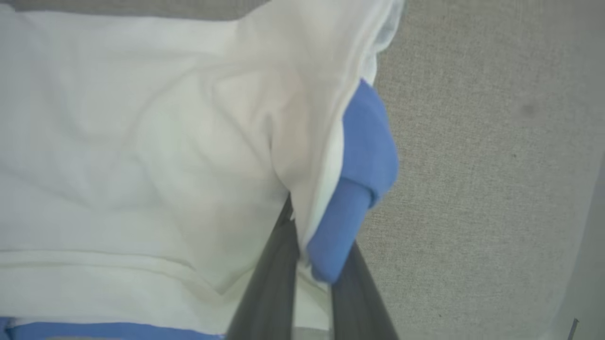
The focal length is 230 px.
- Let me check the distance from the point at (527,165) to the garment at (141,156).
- 24.7 centimeters.
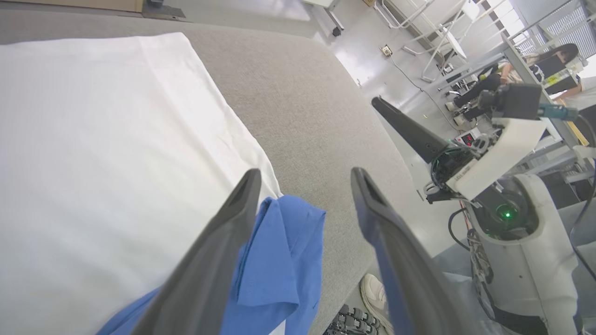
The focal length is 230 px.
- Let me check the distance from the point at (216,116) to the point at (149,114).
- 7.4 centimeters.
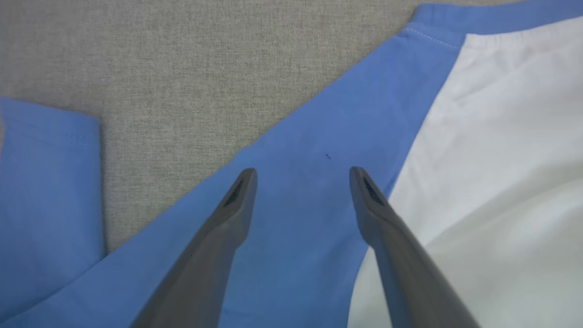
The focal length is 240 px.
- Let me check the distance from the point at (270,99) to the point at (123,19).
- 9.8 centimeters.
